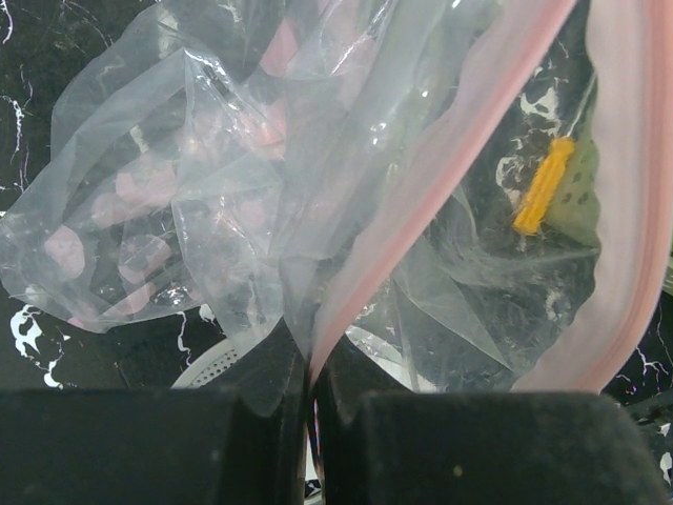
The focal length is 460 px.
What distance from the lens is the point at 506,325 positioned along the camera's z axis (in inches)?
12.37

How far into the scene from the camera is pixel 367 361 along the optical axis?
0.093 m

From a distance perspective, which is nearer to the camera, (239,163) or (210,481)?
(210,481)

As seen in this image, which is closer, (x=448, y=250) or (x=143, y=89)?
(x=143, y=89)

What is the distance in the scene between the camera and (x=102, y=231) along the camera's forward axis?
0.248m

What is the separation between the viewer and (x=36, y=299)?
253 mm

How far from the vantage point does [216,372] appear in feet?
0.912

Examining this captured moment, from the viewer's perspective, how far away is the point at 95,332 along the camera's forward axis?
0.874ft

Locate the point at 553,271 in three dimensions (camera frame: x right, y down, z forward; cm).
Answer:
(14.6, 1.3, 31.1)

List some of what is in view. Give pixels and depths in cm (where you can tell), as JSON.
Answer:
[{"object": "pinkish zipper", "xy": [437, 174]}, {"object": "bag", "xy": [196, 189], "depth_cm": 24.7}]

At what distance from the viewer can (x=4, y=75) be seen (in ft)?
0.788

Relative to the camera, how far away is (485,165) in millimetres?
311

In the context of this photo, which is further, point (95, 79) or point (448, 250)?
point (448, 250)

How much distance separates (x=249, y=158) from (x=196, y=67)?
0.193 ft

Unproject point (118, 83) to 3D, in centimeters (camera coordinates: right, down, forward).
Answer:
(-12.2, -9.4, 24.8)

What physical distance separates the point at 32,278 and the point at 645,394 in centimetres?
44.1

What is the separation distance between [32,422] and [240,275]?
0.737ft

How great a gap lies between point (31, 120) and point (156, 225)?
0.299 ft
